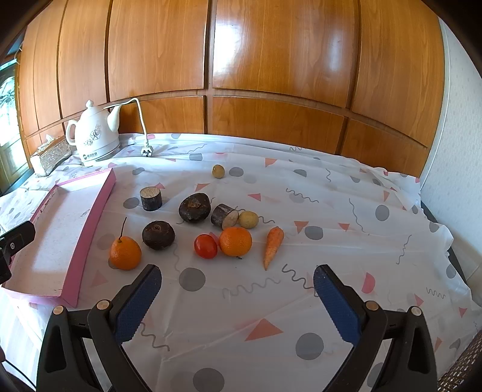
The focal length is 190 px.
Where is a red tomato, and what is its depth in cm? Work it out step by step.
Pixel: (205, 244)
Edge pixels: (193, 246), (217, 246)
Size in the image = 217 - 193 = 24 px
Actual size ~ 2.8 cm
Depth = focal length * actual size / size in the image = 190 * 2.8 / 24 = 22.2 cm
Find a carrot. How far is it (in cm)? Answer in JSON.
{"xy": [276, 234], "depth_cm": 23.7}
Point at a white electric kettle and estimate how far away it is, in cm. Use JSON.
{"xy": [96, 139], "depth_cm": 38.8}
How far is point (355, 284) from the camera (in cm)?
19.2
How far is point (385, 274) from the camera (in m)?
0.197
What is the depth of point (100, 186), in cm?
32.0
